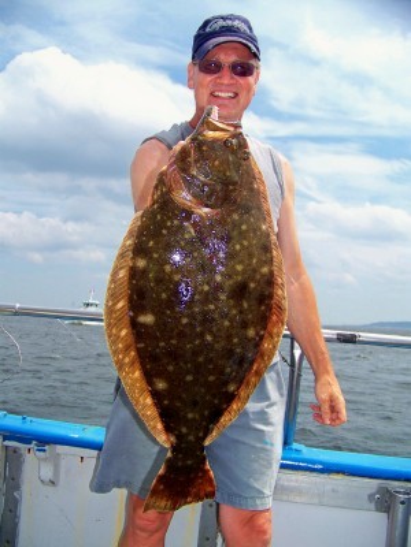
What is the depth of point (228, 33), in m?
1.357
